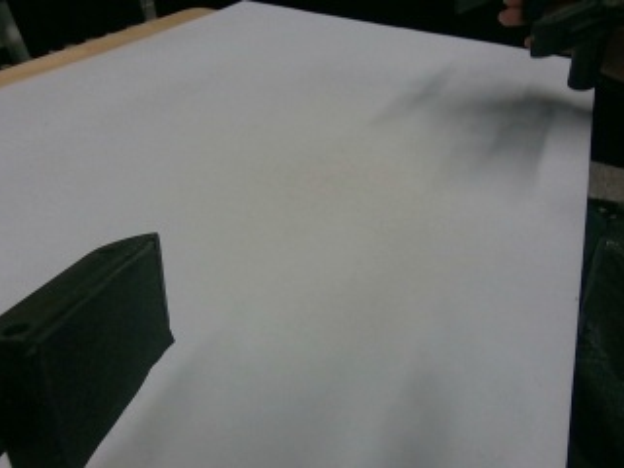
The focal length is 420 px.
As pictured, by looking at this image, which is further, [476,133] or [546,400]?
[476,133]

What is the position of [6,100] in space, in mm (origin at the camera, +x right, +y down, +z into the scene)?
(-270, -119, 387)

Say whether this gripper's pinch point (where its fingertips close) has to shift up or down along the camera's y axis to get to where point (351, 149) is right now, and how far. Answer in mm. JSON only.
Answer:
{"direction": "up", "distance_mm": 74}

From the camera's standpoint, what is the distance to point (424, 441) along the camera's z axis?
166 millimetres

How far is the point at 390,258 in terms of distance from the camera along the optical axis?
241mm

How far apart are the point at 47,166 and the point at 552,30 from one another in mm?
351

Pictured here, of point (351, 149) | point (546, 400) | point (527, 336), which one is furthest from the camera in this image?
point (351, 149)

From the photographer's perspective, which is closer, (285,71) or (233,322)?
(233,322)

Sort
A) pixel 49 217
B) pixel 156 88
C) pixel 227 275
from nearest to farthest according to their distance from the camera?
1. pixel 227 275
2. pixel 49 217
3. pixel 156 88

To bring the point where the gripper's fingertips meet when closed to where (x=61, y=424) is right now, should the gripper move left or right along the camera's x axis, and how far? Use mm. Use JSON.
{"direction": "left", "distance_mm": 51}

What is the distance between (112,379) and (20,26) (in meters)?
2.027

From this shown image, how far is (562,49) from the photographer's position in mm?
265

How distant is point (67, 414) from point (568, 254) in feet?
0.860

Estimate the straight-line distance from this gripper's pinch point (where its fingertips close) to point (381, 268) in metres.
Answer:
0.126

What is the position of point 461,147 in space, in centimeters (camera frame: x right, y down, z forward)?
(12.0, -7.0, 33.4)

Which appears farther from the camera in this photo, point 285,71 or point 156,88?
point 285,71

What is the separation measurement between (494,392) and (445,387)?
0.021 m

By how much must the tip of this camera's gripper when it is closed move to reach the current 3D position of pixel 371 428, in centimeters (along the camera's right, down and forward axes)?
(0.9, 7.1, 5.7)

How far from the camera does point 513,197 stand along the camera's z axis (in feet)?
0.934

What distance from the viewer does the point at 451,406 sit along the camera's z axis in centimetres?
17.6

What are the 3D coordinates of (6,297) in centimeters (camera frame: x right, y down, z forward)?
(-15.4, 3.2, 22.0)

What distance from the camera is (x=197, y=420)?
0.568ft

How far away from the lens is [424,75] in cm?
44.4

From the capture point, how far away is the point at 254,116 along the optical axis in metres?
0.370

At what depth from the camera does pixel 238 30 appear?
21.51 inches

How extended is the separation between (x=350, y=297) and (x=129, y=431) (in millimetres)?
114

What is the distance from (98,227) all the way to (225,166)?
9.4cm
